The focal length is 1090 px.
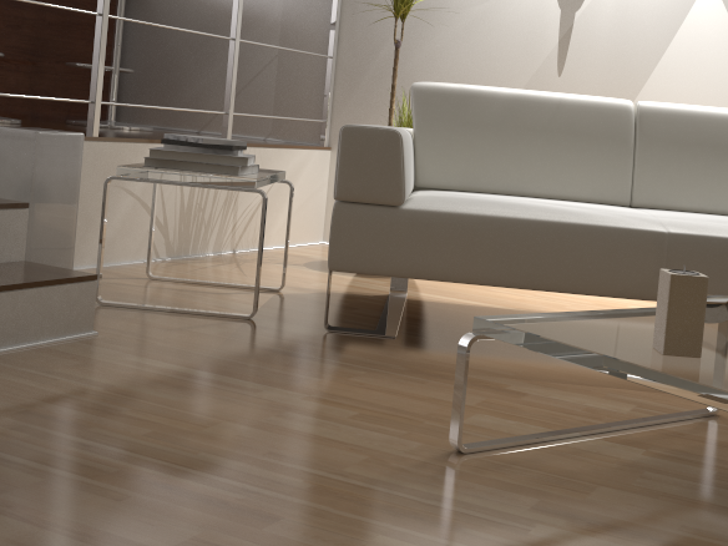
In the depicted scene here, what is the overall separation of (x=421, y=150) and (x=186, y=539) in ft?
6.82

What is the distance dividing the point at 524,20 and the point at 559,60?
239mm

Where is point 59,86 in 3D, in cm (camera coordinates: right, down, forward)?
(-147, -90, 528)

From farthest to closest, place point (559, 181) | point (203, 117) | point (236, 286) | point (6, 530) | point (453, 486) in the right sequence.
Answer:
1. point (203, 117)
2. point (236, 286)
3. point (559, 181)
4. point (453, 486)
5. point (6, 530)

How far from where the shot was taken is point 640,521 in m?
1.76

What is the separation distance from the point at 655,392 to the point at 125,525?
4.91 feet

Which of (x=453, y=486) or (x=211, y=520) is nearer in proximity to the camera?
(x=211, y=520)

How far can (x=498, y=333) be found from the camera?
6.51 feet

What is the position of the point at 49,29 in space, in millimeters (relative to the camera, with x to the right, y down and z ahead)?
(-1489, -1155, 5158)

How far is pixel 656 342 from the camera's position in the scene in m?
1.85

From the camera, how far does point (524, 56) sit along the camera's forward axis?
15.0 ft

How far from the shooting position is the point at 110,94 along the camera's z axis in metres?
5.01

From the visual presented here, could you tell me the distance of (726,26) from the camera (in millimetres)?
4150

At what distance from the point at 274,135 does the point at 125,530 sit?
149 inches

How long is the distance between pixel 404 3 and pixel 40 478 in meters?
2.89

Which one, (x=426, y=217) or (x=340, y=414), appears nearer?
(x=340, y=414)

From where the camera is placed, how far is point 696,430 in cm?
234

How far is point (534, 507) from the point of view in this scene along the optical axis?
1791mm

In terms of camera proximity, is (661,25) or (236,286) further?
(661,25)

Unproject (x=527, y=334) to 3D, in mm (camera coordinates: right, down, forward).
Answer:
(287, 106, 1922)

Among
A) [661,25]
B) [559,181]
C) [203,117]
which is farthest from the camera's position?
[203,117]

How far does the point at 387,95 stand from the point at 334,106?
0.92ft

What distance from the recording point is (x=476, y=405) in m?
2.40
